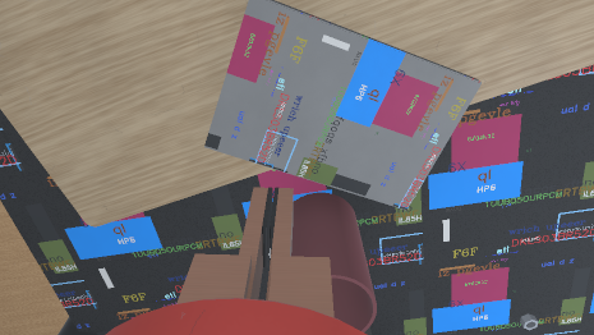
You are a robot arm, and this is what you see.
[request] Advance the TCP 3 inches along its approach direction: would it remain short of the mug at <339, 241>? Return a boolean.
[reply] True
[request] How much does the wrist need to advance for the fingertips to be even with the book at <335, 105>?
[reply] Approx. 18.6 centimeters.
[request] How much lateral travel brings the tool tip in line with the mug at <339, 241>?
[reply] Just about 4.0 centimeters right.
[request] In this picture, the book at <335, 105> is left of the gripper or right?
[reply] Pretty sure it's right.
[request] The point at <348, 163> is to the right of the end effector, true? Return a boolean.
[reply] True
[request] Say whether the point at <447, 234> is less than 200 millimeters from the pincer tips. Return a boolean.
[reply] False
